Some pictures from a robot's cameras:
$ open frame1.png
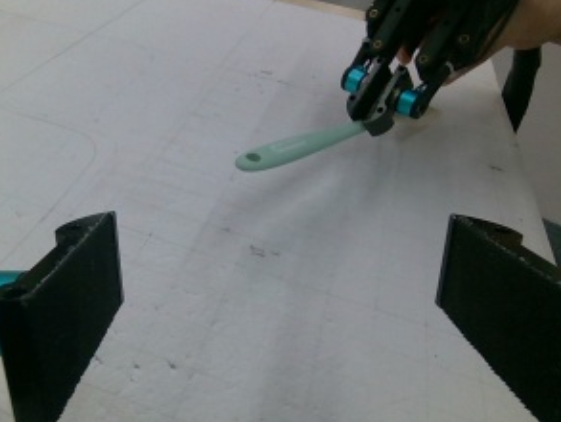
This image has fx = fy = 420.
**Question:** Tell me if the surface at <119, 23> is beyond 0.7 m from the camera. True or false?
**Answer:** false

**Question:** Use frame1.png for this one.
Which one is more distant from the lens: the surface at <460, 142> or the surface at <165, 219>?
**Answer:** The surface at <460, 142> is further away.

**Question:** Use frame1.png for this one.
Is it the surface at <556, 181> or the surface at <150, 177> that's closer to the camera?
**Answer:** The surface at <150, 177> is closer.

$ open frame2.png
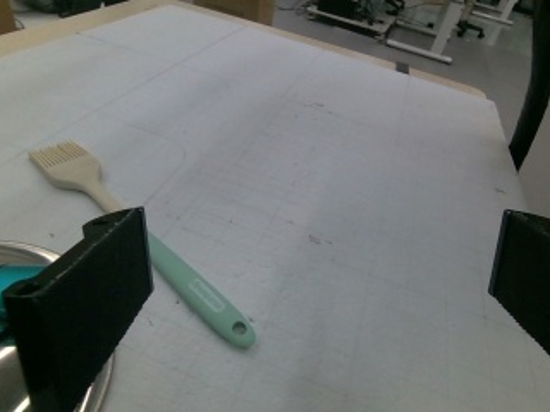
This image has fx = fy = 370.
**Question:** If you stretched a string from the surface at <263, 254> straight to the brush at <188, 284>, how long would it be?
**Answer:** Roughly 0.052 m.

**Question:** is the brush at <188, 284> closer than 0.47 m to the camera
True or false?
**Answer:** true

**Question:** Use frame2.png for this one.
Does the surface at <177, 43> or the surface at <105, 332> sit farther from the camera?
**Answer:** The more distant is the surface at <177, 43>.

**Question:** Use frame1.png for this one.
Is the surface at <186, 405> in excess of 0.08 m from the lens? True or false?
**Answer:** true

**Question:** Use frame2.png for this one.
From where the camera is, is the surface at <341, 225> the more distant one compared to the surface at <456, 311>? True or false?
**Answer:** true

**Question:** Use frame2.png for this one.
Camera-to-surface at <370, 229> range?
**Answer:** About 0.267 m from the camera.

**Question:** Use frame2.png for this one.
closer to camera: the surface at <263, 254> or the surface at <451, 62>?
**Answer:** The surface at <263, 254> is in front.

